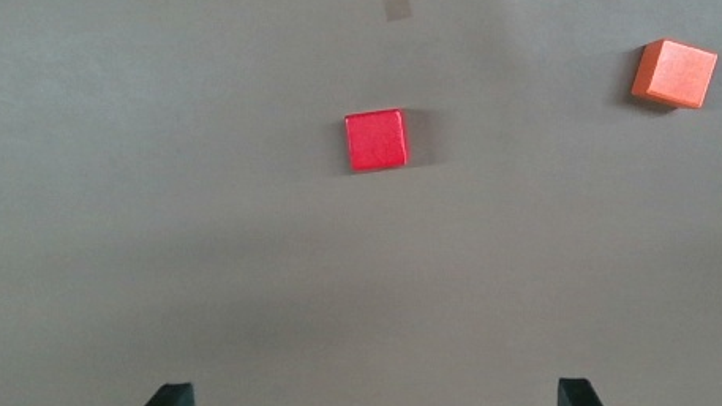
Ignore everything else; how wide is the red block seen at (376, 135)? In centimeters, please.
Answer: The width across the red block seen at (376, 135) works out to 5.1 centimetres.
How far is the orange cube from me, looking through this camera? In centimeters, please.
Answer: In this image, the depth of the orange cube is roughly 52.1 centimetres.
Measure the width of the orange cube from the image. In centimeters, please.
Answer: For the orange cube, the width is 5.8 centimetres.
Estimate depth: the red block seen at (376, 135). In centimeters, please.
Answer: The red block seen at (376, 135) is at a depth of 53.5 centimetres.
